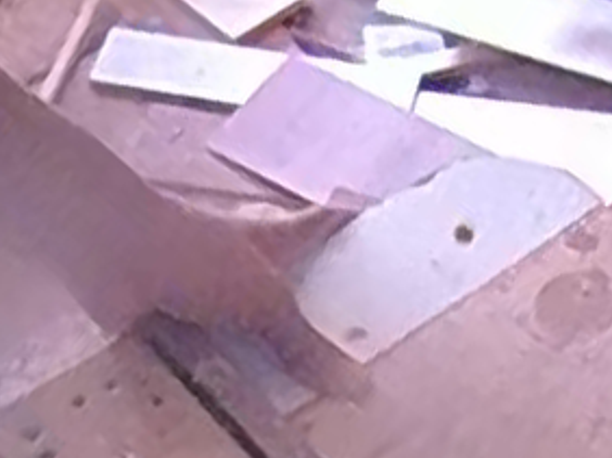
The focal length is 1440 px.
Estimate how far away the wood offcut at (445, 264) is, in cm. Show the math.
Endpoints: (317, 330), (554, 168)
Actual span ≈ 14.7 cm
Apparent span = √((554 - 317)² + (330 - 168)²) = 287 px
Depth = focal length × actual span / apparent span = 1440 × 14.7 / 287 = 73.8 cm
